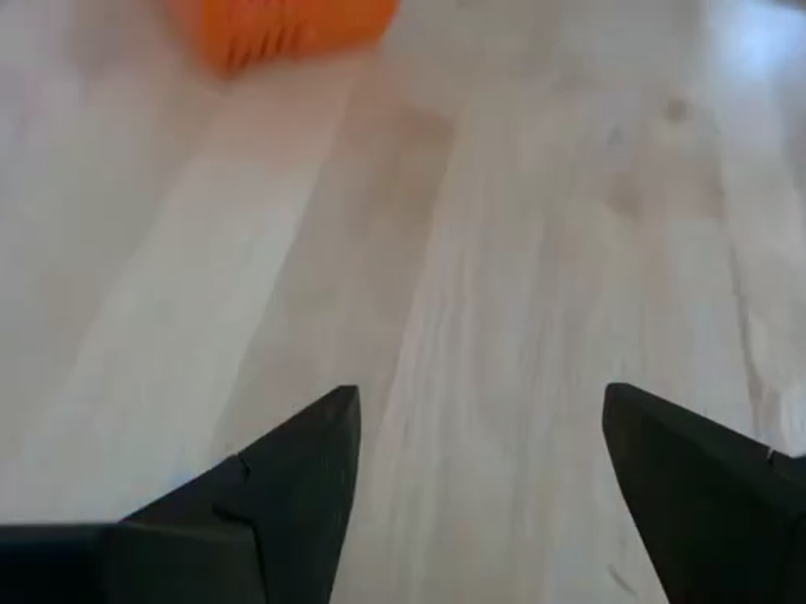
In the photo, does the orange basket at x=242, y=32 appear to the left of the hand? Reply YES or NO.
YES
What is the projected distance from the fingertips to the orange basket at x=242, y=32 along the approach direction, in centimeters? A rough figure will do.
14
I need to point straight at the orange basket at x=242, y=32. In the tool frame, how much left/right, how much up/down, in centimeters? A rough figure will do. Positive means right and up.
-9, 9
